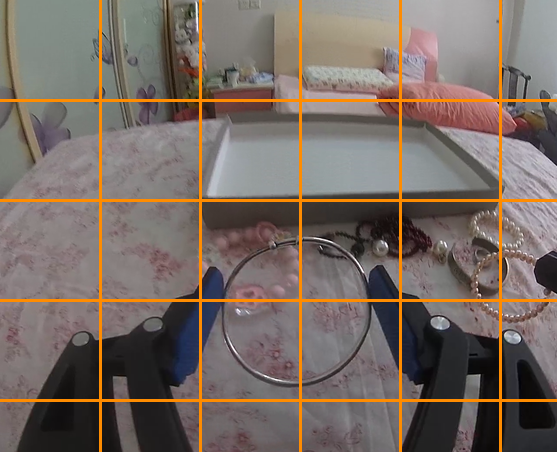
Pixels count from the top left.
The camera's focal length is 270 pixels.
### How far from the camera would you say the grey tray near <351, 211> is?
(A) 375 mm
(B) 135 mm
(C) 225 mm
(C) 225 mm

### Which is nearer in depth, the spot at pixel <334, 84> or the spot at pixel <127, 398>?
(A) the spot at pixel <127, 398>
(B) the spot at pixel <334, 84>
(A) the spot at pixel <127, 398>

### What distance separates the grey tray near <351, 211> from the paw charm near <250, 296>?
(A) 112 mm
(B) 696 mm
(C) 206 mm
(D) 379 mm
(A) 112 mm

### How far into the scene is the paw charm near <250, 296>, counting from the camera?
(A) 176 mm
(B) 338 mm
(A) 176 mm

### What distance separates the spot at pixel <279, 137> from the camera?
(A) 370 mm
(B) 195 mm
(A) 370 mm

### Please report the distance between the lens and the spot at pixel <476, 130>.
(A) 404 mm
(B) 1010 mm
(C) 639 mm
(B) 1010 mm

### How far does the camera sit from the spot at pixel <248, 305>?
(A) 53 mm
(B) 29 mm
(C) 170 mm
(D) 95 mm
(C) 170 mm

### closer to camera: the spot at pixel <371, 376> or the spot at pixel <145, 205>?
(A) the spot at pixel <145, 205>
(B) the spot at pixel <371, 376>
(B) the spot at pixel <371, 376>

